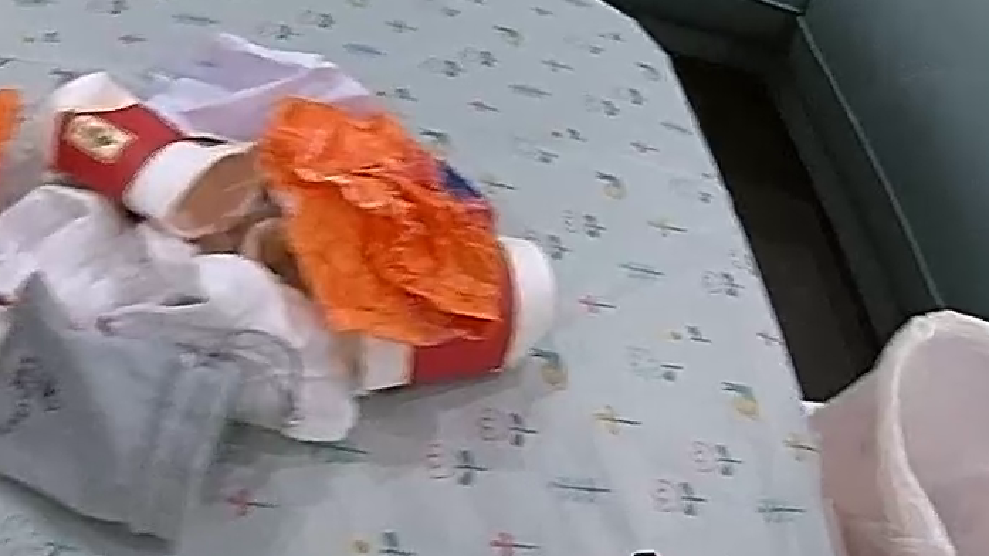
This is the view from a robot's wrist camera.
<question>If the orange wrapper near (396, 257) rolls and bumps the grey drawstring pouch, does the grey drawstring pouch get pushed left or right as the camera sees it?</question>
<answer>left</answer>
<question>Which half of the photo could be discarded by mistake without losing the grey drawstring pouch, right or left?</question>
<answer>right</answer>
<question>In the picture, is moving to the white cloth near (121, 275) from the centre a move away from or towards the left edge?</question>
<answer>towards</answer>
